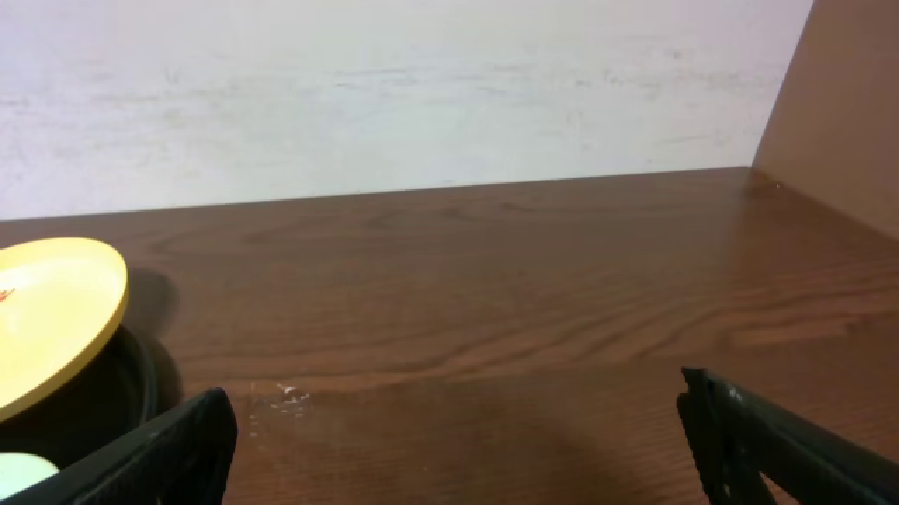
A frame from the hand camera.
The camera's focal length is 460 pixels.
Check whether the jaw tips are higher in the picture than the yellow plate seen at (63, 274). no
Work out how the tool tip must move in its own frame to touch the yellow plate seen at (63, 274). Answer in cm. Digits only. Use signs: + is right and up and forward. (-33.0, -10.8, 27.0)
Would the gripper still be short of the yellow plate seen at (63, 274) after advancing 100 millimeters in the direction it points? yes
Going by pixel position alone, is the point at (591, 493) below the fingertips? yes
